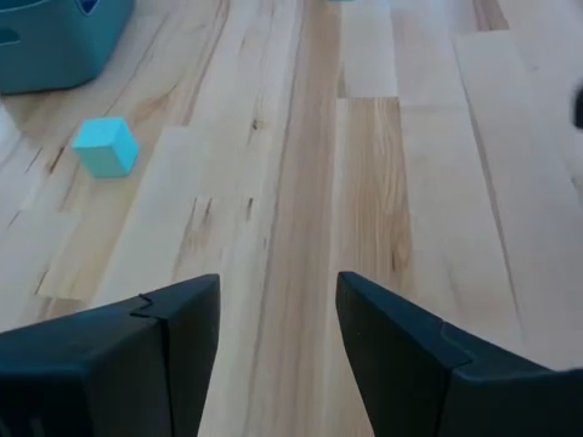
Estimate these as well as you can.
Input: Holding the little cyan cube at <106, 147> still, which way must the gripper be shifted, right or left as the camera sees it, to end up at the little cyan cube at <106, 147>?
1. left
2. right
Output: 1
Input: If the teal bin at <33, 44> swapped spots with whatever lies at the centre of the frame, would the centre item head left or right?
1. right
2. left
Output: 2
